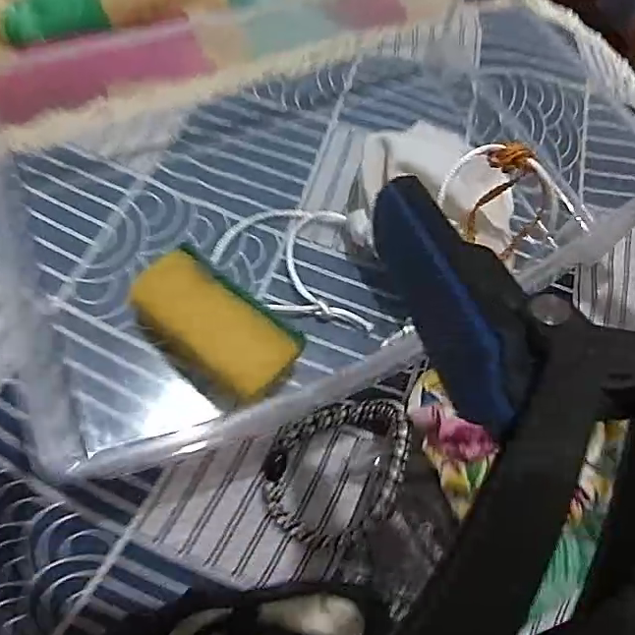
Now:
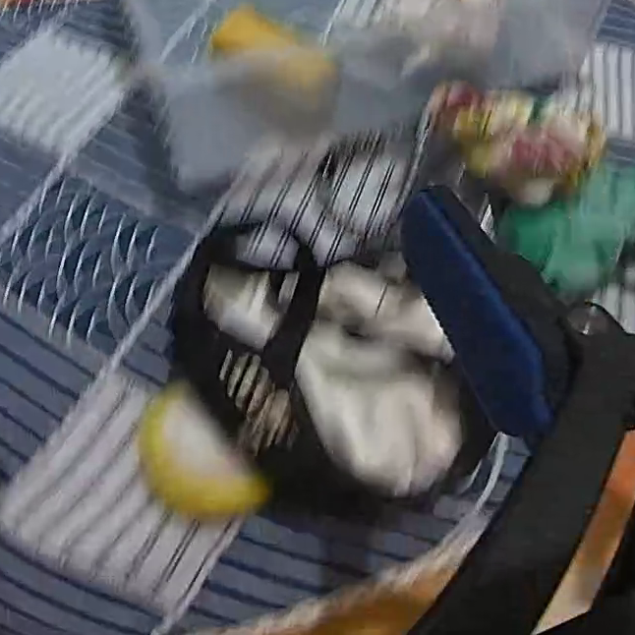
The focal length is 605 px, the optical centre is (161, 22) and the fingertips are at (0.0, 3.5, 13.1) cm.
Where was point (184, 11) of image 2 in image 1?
[108, 197]
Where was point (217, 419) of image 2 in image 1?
out of view
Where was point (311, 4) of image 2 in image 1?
[270, 186]
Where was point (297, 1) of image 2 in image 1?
[252, 182]
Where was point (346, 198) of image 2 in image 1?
[295, 495]
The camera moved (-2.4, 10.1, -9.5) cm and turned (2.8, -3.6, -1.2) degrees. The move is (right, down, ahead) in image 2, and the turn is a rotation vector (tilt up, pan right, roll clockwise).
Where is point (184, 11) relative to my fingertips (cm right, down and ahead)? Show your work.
Match in image 1: (108, 197)
Lens distortion: small
With the camera's turn undone = (108, 197) rotated by (-2.8, 3.6, 1.2) degrees = (142, 228)
Disparity in y = 228 - 11 = 217 px
Pixels from centre = 228 - 22 = 206 px
Depth = (focal length * move down - pixels from centre * move ahead) / disparity = (605 * 10.1 - 206 * (-9.5)) / 217 = (6110.5 - (-1957)) / 217 = 8067.5 / 217 = 37.2 cm
Right of the camera = (x - centre x) * depth / focal length = (184 - 161) * 37.2 / 605 = 1.4 cm
Down from the camera = (y - centre y) * depth / focal length = (11 - 22) * 37.2 / 605 = -0.7 cm
Offset = (right, down, depth) - fingertips = (1.4, -0.7, 37.2) - (0.0, 3.5, 13.1) = (1.4, -4.2, 24.1) cm
Between the fingers? no
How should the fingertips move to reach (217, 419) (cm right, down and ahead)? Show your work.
Match in image 1: out of view, so can't triangulate
Estimated depth ≈ 15.0 cm
Right of the camera ≈ 1.6 cm
Down from the camera ≈ 11.7 cm
Offset = (right, down, depth) - fingertips = (1.6, 11.7, 15.0) - (0.0, 3.5, 13.1) = (1.6, 8.2, 1.9) cm
Between the fingers? no
